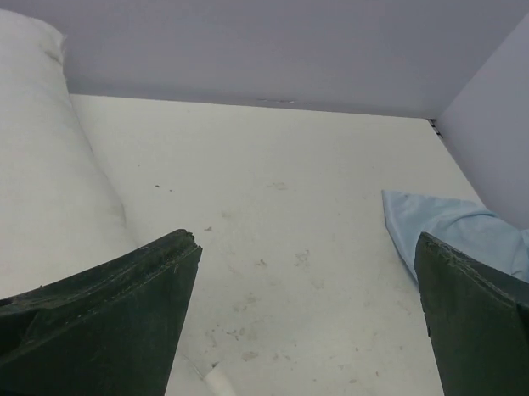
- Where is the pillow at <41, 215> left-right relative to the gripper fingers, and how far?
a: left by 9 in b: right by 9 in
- a
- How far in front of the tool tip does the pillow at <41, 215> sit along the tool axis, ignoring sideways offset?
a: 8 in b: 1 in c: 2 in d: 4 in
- d
